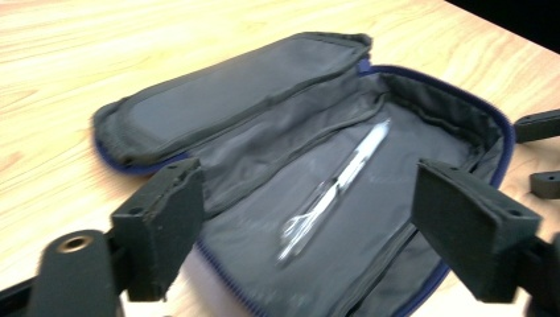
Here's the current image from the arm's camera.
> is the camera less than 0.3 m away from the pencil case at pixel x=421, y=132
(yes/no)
Yes.
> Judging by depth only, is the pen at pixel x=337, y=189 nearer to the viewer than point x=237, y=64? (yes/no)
Yes.
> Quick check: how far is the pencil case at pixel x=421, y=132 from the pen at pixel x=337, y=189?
Around 0.094 m.
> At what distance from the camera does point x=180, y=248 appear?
Around 0.081 m.
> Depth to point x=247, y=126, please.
Around 0.190 m.
